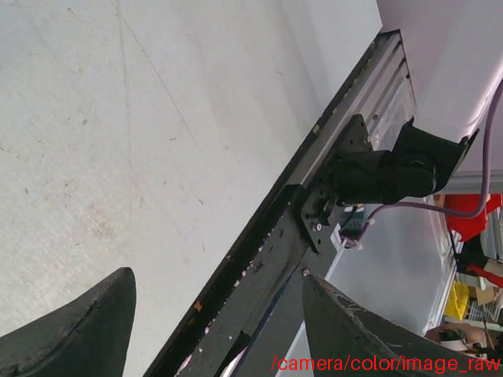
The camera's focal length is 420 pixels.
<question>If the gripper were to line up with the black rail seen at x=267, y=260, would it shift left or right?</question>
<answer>right</answer>
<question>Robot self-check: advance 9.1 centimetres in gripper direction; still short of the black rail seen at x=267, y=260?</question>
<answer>yes</answer>
